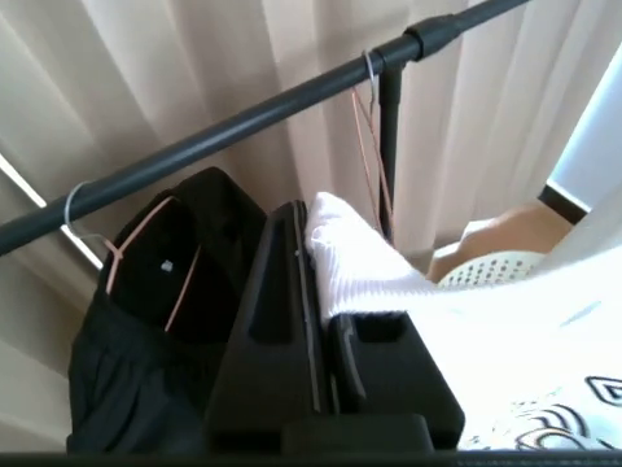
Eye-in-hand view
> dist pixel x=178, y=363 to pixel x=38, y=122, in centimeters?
34.7 centimeters.
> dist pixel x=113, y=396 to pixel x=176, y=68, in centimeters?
42.9 centimeters.
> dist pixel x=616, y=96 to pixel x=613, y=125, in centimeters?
8.7 centimeters.
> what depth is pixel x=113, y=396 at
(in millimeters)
393 millimeters.
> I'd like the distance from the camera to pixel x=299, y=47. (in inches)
25.5 inches.
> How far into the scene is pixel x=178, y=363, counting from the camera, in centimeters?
47.3 centimeters.
